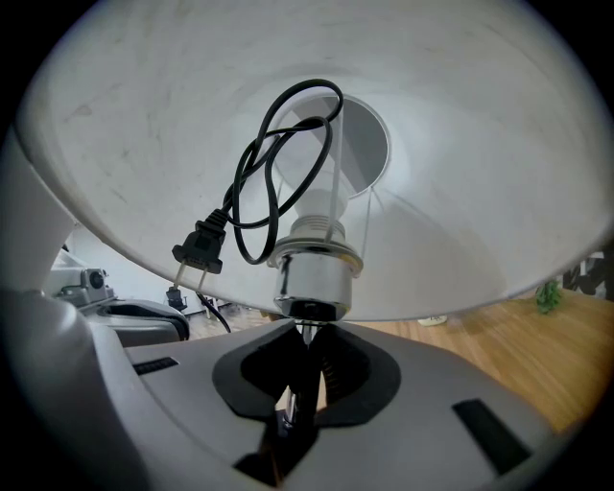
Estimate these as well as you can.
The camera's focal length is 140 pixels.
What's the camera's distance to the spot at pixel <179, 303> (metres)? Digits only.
3.96

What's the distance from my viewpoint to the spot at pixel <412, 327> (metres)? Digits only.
0.51

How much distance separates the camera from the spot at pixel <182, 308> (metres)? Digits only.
3.97

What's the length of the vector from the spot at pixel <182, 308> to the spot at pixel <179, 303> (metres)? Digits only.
0.20

